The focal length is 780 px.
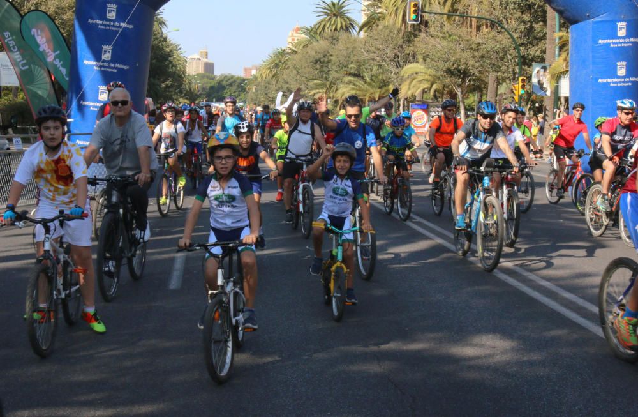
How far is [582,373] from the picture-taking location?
5.20 m

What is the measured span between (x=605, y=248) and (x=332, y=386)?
20.9 feet

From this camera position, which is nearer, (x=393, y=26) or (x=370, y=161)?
(x=370, y=161)

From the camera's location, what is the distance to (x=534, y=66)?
2870 cm

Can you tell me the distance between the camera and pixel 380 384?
503 cm

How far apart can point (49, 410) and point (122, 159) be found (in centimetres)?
385

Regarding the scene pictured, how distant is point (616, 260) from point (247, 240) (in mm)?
2618

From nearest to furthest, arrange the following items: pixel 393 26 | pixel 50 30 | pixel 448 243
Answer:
pixel 448 243, pixel 50 30, pixel 393 26

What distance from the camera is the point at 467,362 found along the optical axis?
215 inches

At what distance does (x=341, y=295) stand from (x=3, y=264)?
4.80 meters

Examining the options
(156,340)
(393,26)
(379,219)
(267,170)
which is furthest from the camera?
(393,26)

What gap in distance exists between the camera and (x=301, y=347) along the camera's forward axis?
5887mm

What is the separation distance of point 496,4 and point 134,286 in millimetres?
36178

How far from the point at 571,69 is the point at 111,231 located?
42.9 feet

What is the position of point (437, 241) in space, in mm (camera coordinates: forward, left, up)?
(10789, -1648, -459)

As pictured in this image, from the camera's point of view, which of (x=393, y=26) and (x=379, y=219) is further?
(x=393, y=26)

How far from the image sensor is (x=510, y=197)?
10.0m

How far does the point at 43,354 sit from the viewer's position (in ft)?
18.3

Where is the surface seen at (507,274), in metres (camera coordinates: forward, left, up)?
(8.49, -2.06, -0.72)

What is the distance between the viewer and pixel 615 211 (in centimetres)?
1092

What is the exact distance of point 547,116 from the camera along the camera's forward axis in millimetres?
33750

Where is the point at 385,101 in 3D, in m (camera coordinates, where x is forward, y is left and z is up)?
(11.55, -0.98, 1.58)
